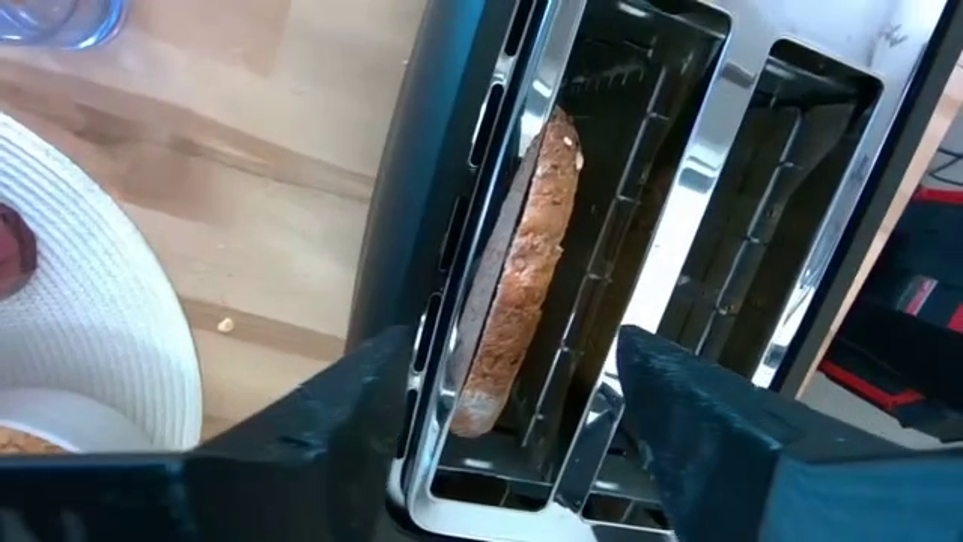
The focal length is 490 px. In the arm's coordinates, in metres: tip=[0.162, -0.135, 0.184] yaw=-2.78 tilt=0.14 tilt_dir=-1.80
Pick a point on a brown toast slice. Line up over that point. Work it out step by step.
Brown toast slice: pixel (522, 271)
Where the gripper would land: (526, 353)
Gap right in the picture ≈ -0.001 m
Gap up in the picture ≈ 0.019 m
Picture right, in the arm's axes = (cos(yaw), sin(yaw)) = (cos(-2.78), sin(-2.78)) = (-0.935, -0.354)
Picture up, in the arm's axes = (-sin(yaw), cos(yaw)) = (0.354, -0.935)
Move = gap right × picture right + gap up × picture up = -0.001 × (-0.935, -0.354) + 0.019 × (0.354, -0.935) = (0.008, -0.017) m
Target = tip + move = (0.162, -0.135) + (0.008, -0.017) = (0.170, -0.152) m
Length of the move = √(0.008² + (-0.017)²) = 0.019 m
Already lined up (within 0.02 m)? 0.019 < 0.02, so yes
